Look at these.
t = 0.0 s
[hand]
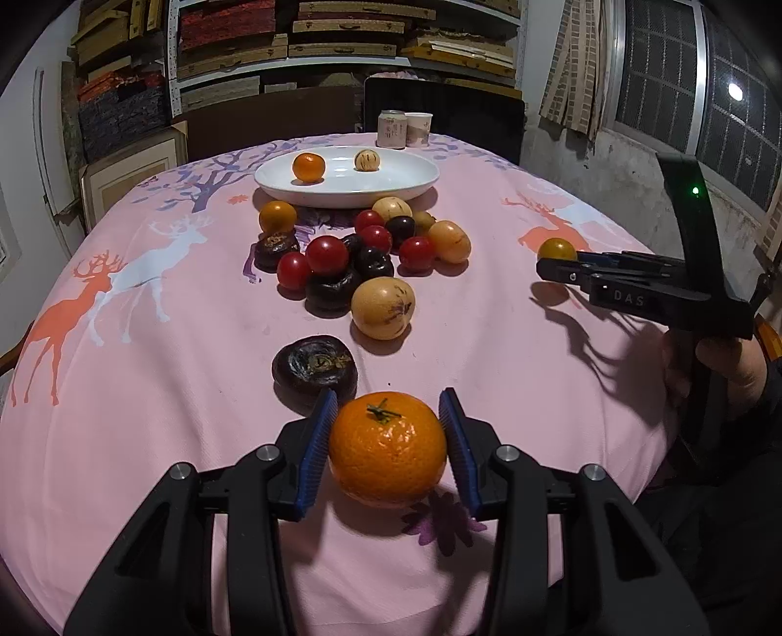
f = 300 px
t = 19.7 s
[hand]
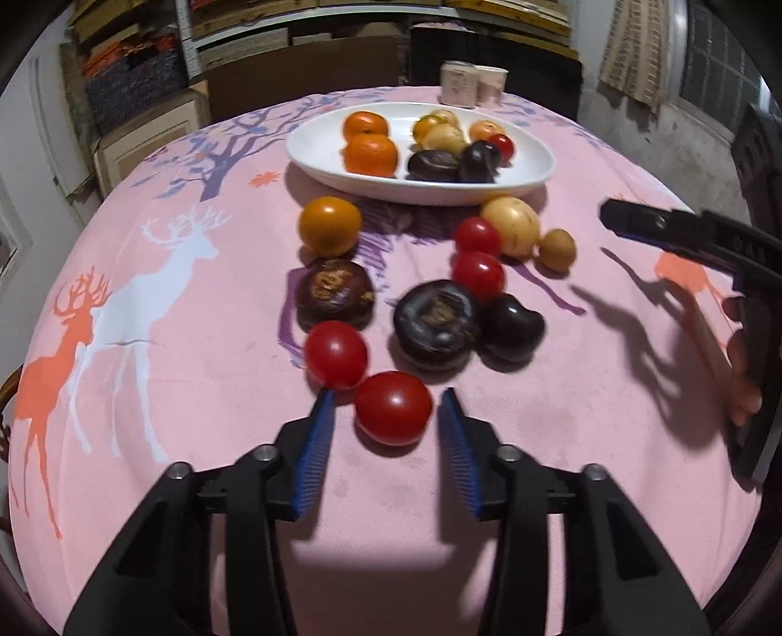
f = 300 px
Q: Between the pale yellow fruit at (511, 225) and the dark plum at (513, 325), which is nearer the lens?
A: The dark plum is nearer.
